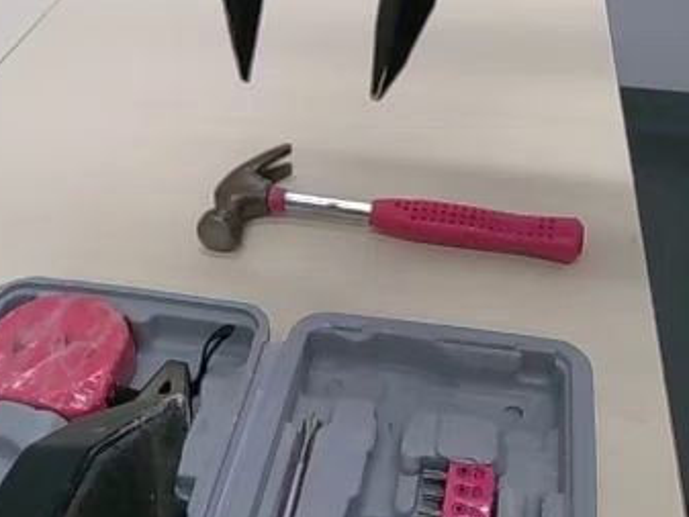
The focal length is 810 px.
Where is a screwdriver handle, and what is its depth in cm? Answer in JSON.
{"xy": [442, 223], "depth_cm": 38.6}
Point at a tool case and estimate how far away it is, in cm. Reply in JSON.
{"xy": [405, 397], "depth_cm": 31.8}
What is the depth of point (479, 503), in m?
0.27
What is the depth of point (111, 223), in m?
0.40
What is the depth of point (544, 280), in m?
0.38
